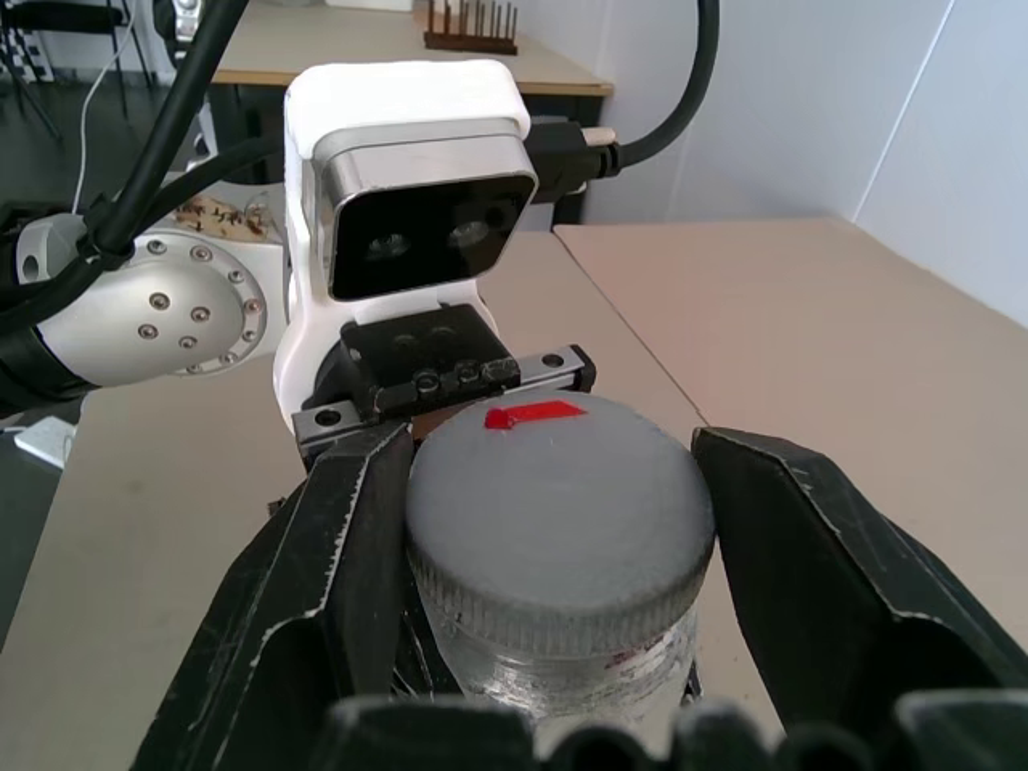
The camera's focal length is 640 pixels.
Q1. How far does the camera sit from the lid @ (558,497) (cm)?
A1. 9.3 cm.

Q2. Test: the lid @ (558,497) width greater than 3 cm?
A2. Yes.

